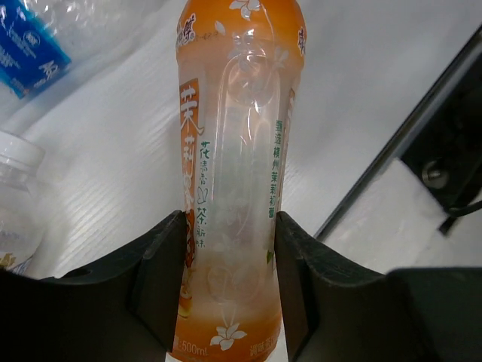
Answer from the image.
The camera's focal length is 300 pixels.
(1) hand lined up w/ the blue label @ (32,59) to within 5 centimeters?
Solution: nope
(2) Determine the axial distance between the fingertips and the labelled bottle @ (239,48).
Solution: Around 0.035 meters to go.
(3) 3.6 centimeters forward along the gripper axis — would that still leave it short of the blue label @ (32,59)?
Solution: yep
